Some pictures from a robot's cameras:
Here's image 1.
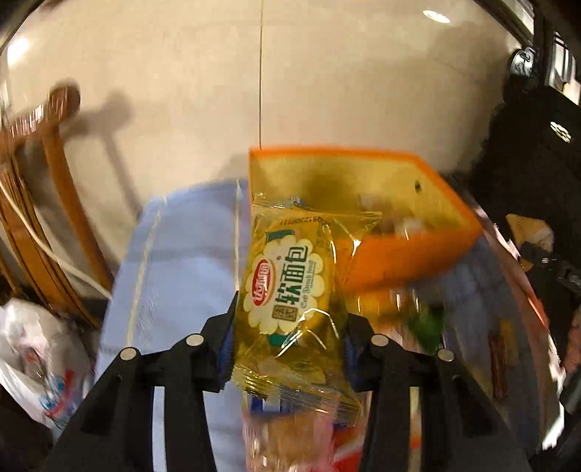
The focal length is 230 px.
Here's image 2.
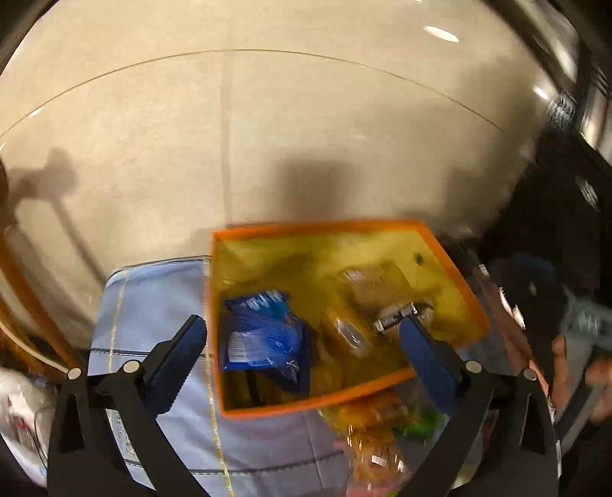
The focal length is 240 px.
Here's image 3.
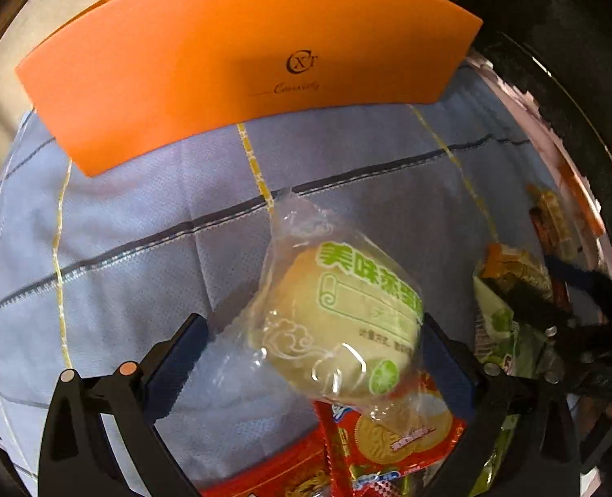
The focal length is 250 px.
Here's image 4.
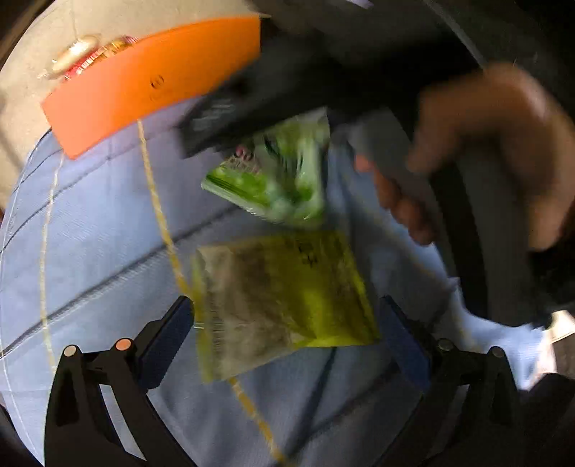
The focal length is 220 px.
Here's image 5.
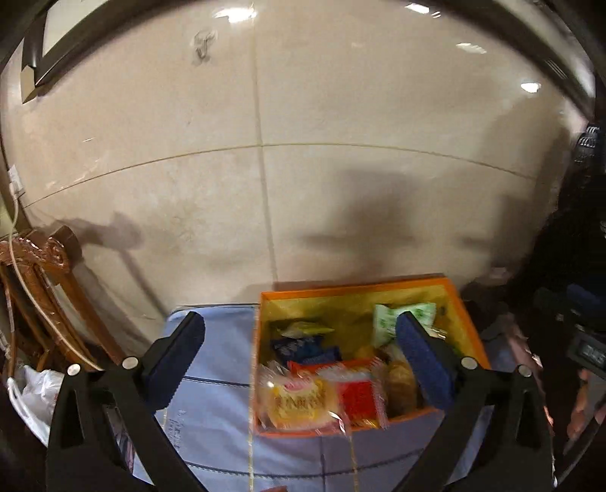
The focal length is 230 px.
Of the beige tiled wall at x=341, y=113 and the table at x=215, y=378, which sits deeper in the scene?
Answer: The table
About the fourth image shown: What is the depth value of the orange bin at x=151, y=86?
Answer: 21.6 cm
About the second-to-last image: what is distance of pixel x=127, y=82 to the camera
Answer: 18.5 cm
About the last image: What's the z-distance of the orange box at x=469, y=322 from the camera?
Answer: 28.5 cm
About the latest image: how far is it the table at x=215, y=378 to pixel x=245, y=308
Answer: 14.6 cm
